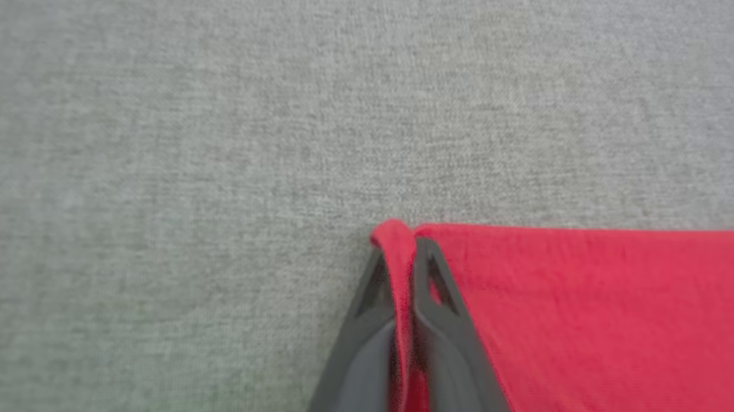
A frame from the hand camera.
Any idea how far the surface at column 663, row 311 is from the surface at column 290, row 8? approx 125 mm
How far back from the lens is the surface at column 663, row 311? Approximately 89 mm.
What is the Euclidean distance between the surface at column 353, row 121 and the surface at column 310, row 102? approx 12 mm
What depth would a depth sensor at the camera report for the surface at column 310, row 102? Estimated at 107 mm.
Can you see whether the surface at column 290, row 8 or the surface at column 725, row 279 is farther from the camera? I'd go with the surface at column 290, row 8.
What's the distance from my viewpoint to the surface at column 353, row 121? The surface at column 353, row 121 sits about 105 mm away.
distance the surface at column 202, row 31 and the surface at column 234, row 221 Approximately 55 mm.
